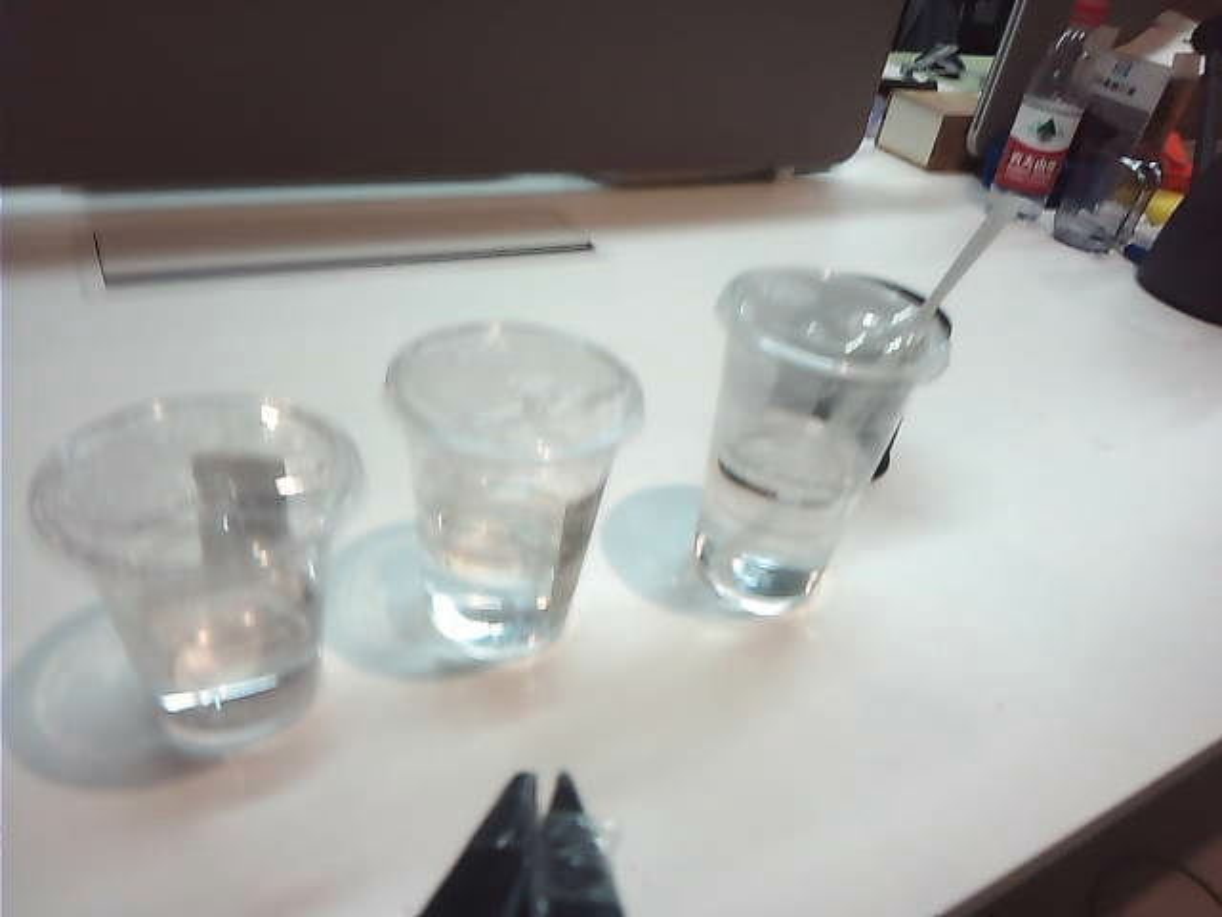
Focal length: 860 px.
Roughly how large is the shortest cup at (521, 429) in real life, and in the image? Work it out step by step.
Real span ≈ 13.5 cm
Edges: (501, 322), (559, 630)
Span in pixels = sqrt((559 - 501)^2 + (630 - 322)^2) = 313 px
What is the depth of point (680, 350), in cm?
63.4
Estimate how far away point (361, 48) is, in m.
0.69
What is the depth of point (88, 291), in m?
0.57
